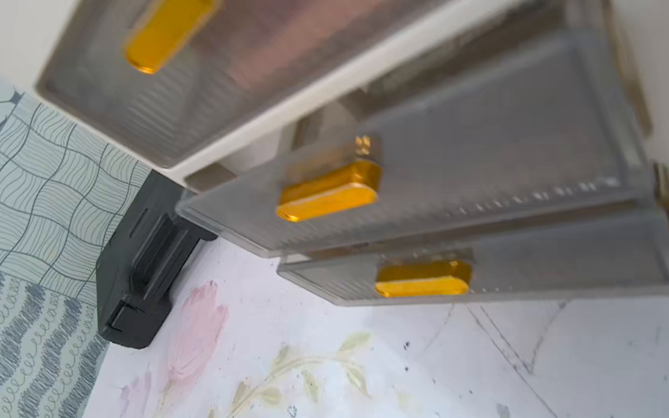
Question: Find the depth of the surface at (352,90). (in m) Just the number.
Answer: 0.137

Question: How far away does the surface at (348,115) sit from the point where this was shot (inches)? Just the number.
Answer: 5.5

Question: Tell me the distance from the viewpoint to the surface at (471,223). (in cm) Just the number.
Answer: 16.3

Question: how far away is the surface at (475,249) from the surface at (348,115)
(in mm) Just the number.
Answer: 79

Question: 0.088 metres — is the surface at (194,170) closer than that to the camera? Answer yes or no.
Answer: no

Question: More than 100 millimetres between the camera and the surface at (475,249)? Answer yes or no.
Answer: yes

